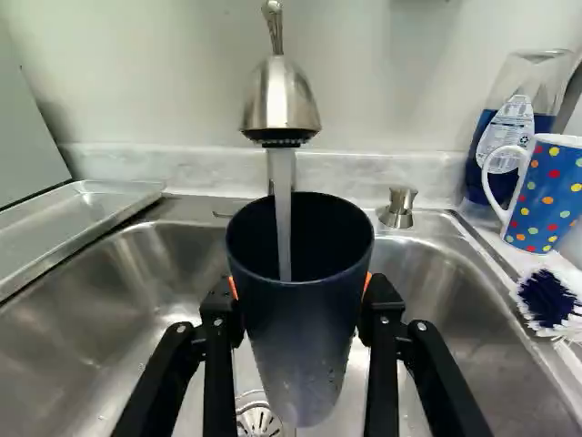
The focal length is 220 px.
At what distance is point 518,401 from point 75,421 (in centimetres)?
52.7

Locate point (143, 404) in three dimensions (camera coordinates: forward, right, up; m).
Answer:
(0.084, -0.062, -0.070)

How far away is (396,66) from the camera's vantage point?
34.5 centimetres

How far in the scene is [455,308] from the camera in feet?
0.934

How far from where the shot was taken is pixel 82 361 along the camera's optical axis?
0.992ft

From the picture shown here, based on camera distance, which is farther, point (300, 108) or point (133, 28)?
point (133, 28)

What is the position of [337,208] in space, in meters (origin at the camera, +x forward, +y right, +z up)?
(0.142, 0.025, 0.012)

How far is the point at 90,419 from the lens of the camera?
11.58 inches

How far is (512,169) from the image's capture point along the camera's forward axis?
0.309m

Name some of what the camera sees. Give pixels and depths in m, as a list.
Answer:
- sink (118,314): 0.354 m

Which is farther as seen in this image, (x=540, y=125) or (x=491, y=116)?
(x=491, y=116)

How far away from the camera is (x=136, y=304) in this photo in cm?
38.1

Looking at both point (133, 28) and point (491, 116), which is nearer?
point (491, 116)

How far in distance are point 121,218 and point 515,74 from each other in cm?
62.7

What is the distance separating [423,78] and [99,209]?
623mm

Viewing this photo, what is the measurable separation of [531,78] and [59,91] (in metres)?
0.841

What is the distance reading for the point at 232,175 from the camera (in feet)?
1.485

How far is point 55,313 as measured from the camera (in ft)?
0.896
